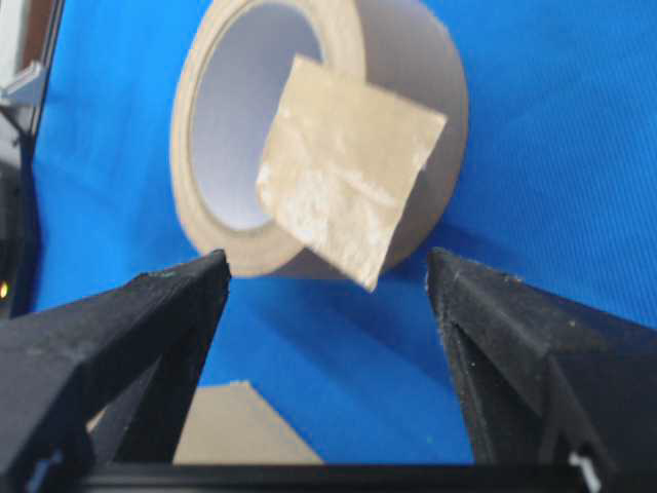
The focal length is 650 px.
Between the spot at pixel (14, 244) and the spot at pixel (172, 258), the nearer to the camera turns out to be the spot at pixel (172, 258).
The spot at pixel (258, 347) lies at roughly 259 mm from the camera.
Of the pair the spot at pixel (418, 261) and the spot at pixel (27, 226), the one farther out is the spot at pixel (27, 226).
Depth-wise, of the spot at pixel (56, 130) and the spot at pixel (597, 315), the nearer is the spot at pixel (597, 315).
The distance separating the spot at pixel (172, 258) and the spot at pixel (418, 261) is roughly 139 mm.
